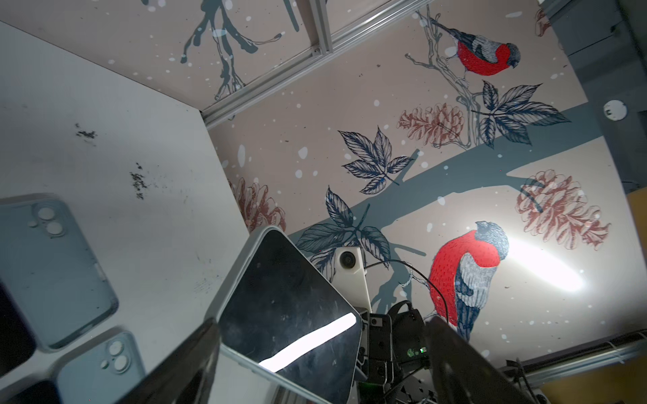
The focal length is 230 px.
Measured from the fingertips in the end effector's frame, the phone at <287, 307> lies 2 centimetres left, 4 centimetres down and 4 centimetres forward.
